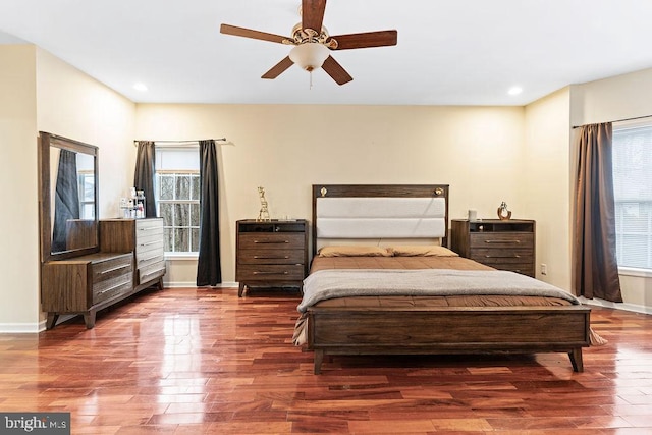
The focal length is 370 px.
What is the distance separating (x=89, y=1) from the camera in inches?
108

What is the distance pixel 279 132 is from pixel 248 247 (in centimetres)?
174

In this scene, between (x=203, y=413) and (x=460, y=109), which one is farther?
(x=460, y=109)

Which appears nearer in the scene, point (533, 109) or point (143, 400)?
point (143, 400)

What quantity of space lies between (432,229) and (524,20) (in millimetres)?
2913

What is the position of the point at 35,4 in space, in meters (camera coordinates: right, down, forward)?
(-2.18, -1.60, 2.78)

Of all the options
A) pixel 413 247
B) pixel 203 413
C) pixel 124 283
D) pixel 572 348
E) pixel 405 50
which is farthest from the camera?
pixel 413 247

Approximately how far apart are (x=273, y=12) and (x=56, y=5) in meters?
1.63

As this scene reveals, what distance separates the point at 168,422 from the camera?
2.05 m

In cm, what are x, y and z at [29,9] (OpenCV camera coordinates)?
(-229, -160, 286)

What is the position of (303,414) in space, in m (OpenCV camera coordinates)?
(-0.13, 1.13, 2.12)

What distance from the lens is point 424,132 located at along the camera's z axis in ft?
17.9

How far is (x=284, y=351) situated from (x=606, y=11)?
3666mm

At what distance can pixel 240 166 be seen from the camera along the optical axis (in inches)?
213

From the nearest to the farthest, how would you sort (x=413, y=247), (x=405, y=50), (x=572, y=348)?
(x=572, y=348) → (x=405, y=50) → (x=413, y=247)

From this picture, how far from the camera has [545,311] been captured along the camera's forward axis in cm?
262

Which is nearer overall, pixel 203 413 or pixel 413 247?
pixel 203 413

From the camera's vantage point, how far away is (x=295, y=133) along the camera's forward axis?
5422 millimetres

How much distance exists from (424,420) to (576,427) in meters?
0.80

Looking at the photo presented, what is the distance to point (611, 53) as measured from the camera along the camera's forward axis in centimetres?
363

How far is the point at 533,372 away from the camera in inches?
104

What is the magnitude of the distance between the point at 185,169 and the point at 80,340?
286 cm

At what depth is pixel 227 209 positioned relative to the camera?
5.42 metres
